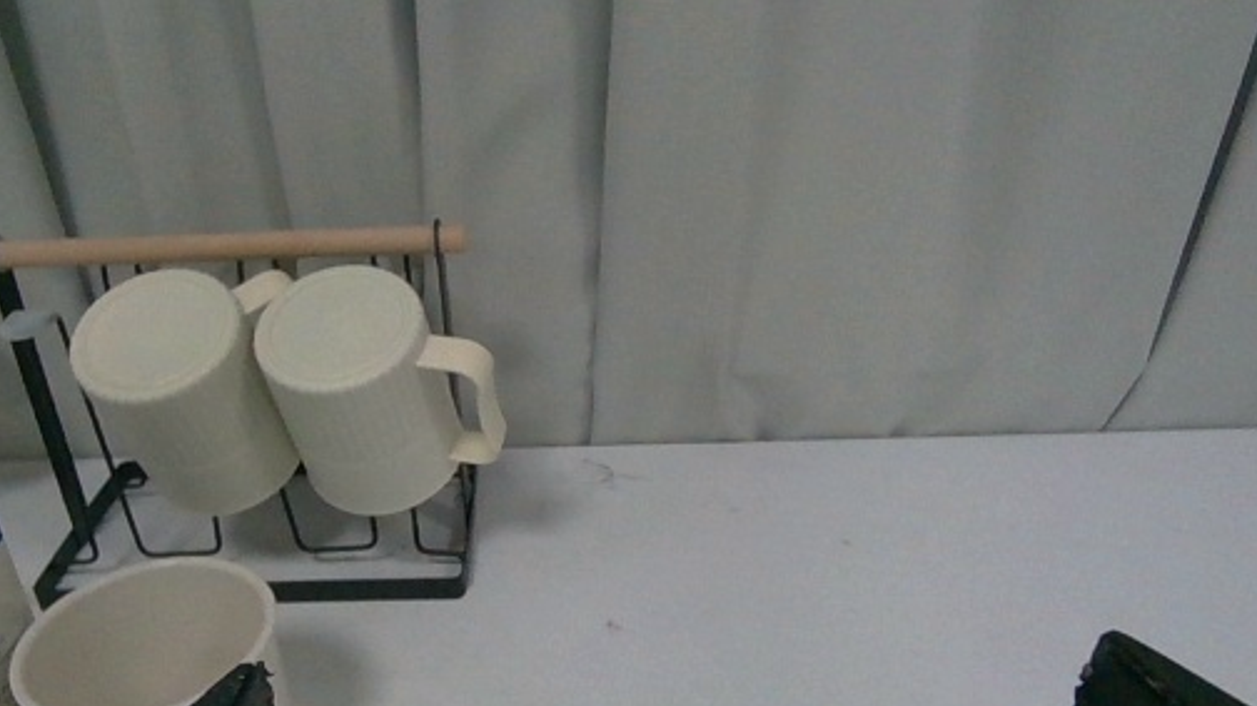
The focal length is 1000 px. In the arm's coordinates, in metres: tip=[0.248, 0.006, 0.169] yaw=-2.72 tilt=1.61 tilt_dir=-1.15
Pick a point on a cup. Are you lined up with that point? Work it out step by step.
Cup: pixel (150, 672)
Where the gripper would land, going straight down: below the image
Error right in the image ≈ -0.187 m
Error up in the image ≈ 0.247 m
Image right, in the arm's axes = (cos(yaw), sin(yaw)) = (cos(-2.72), sin(-2.72)) = (-0.912, -0.409)
Image up, in the arm's axes = (-sin(yaw), cos(yaw)) = (0.409, -0.912)
Move = error right × image right + error up × image up = -0.187 × (-0.912, -0.409) + 0.247 × (0.409, -0.912) = (0.272, -0.149) m
Goal = tip + move = (0.248, 0.006) + (0.272, -0.149) = (0.520, -0.143) m
Distance to move = √(0.272² + (-0.149)²) = 0.310 m
Lined up (within 0.02 m)? 0.310 ≥ 0.02, so no
